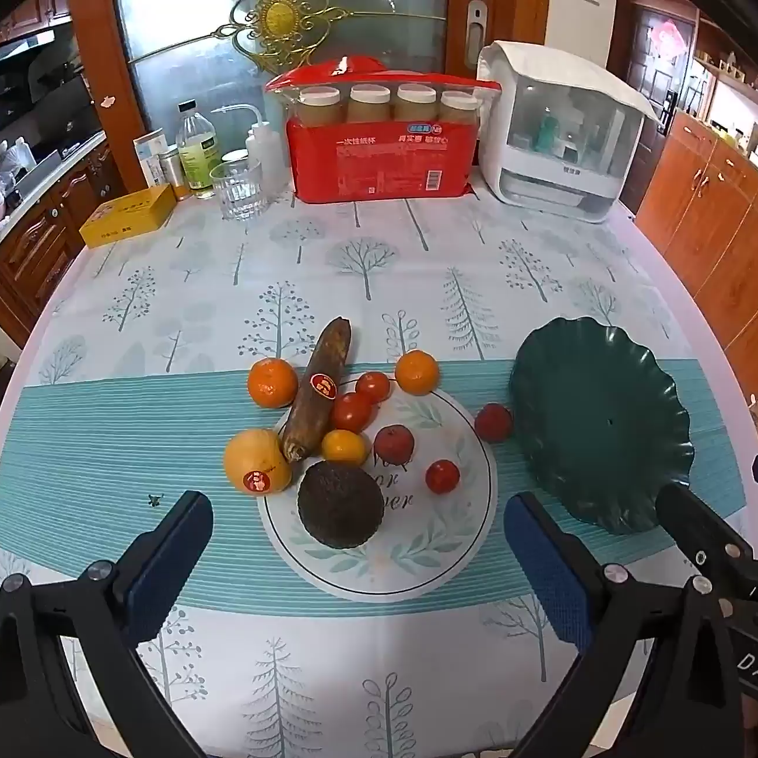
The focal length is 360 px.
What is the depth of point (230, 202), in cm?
48.1
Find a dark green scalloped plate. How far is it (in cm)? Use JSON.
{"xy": [600, 419], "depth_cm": 30.5}
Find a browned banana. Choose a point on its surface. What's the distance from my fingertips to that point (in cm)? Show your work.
Where the fingertips would meet: pixel (353, 488), depth ≈ 13.1 cm
Browned banana: pixel (305, 424), depth ≈ 27.6 cm
Ahead = object depth - fingertip depth = 27.6 - 13.1 = 14.5 cm
Right of the fingertips ≈ -3.7 cm
Down from the fingertips ≈ -1.2 cm
Straight-line distance = √(ahead² + right² + down²) = √(14.5² + (-3.7)² + (-1.2)²) = 15.0 cm
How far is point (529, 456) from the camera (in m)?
0.272
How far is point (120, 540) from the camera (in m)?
0.264
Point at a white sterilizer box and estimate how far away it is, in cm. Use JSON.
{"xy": [558, 140], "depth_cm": 39.8}
